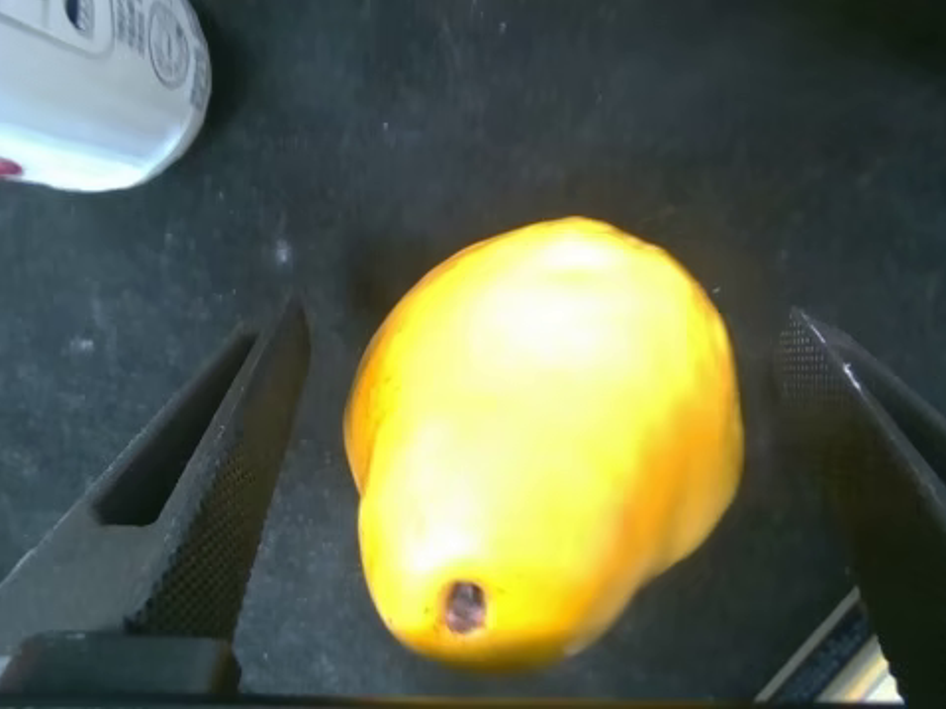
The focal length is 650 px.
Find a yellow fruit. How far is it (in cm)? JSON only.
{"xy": [543, 424], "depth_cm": 7.6}
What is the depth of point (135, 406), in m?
0.144
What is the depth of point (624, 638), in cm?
15.4
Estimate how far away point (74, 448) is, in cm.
14.6
